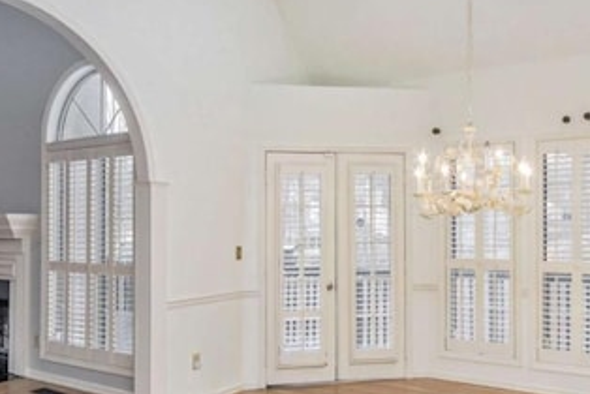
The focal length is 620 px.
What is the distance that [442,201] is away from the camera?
3.72 metres

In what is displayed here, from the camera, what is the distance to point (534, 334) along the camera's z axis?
5.37 m

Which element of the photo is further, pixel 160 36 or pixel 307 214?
pixel 307 214

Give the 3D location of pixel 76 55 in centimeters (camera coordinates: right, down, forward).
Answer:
(-205, -132, 593)

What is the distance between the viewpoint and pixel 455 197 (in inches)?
143

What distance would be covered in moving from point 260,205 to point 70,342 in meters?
2.17

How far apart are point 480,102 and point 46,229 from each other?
429 centimetres

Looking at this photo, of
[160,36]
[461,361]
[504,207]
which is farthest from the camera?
[461,361]

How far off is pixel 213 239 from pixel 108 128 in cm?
155

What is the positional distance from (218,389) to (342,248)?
169 centimetres

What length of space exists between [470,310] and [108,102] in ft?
12.8

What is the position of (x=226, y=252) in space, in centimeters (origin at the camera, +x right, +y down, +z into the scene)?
(-60, 49, 541)

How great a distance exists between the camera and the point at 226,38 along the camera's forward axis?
551 centimetres

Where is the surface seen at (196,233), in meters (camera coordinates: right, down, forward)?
(-0.81, 0.31, 5.09)

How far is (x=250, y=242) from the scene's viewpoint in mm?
5648

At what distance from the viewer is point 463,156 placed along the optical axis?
143 inches

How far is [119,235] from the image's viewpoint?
551 cm

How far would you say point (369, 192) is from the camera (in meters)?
5.86

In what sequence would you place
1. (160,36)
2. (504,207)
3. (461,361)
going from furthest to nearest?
1. (461,361)
2. (160,36)
3. (504,207)

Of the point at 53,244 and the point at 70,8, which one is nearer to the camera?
the point at 70,8

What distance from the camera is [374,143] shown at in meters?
5.87

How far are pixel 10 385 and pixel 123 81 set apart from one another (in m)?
3.19
